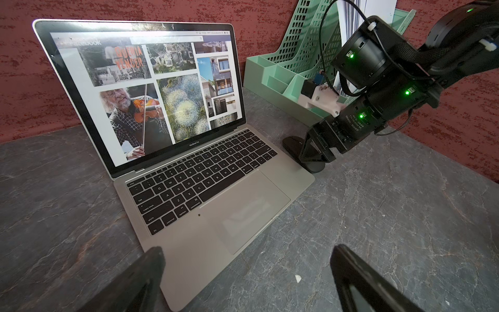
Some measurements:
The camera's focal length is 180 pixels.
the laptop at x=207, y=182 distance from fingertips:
9.2 in
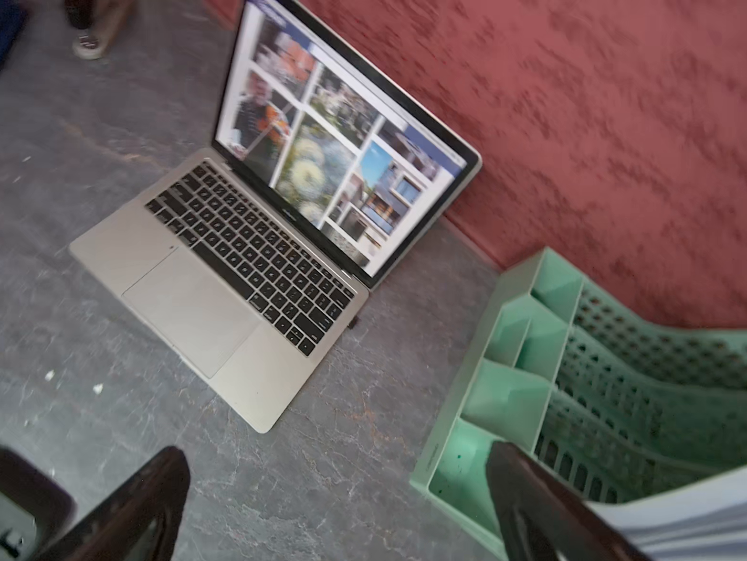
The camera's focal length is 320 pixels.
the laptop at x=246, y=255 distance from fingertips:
14.1 in
